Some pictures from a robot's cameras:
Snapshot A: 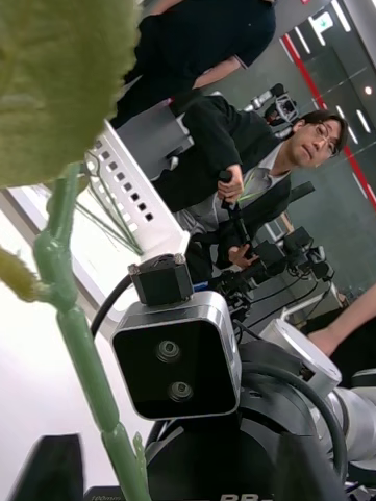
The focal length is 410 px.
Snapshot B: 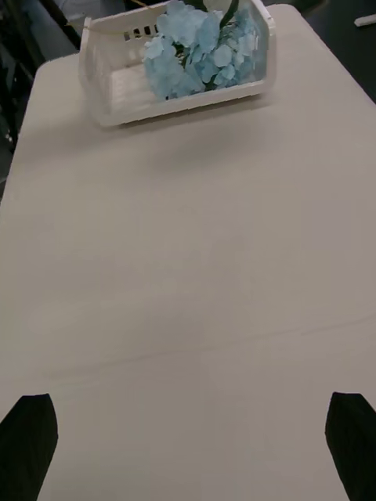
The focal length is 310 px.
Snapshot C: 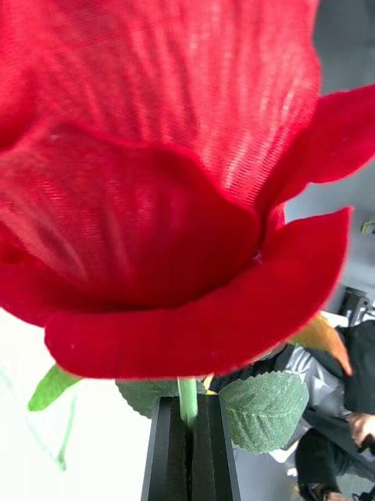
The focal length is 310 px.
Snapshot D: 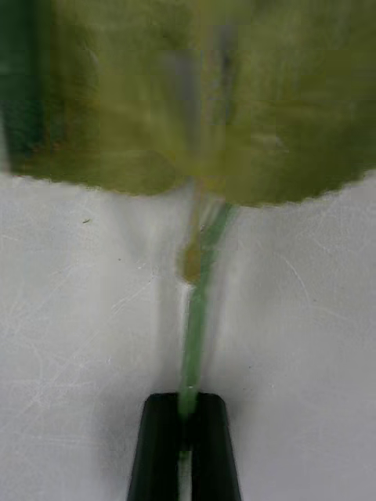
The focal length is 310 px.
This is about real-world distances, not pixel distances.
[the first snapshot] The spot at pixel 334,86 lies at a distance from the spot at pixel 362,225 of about one hundred seventy-one centimetres.
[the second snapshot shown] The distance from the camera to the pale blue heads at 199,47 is fifty-seven centimetres.
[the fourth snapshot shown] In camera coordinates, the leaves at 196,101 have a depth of seven centimetres.
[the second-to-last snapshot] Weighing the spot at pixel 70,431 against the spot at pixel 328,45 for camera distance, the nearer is the spot at pixel 70,431.
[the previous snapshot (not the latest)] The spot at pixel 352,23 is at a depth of one hundred ninety-six centimetres.
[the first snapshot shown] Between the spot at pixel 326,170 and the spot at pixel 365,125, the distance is sixty-eight centimetres.
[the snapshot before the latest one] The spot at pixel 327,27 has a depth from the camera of one hundred eighty centimetres.
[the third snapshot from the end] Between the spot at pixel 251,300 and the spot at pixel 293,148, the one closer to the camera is the spot at pixel 251,300.
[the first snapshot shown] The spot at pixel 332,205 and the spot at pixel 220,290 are four hundred twenty-nine centimetres apart.
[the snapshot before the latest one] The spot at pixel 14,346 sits twenty-five centimetres from the camera.
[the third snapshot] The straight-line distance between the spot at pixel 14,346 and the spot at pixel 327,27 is two hundred thirty-one centimetres.
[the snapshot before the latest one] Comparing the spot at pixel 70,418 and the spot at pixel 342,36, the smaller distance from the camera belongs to the spot at pixel 70,418.
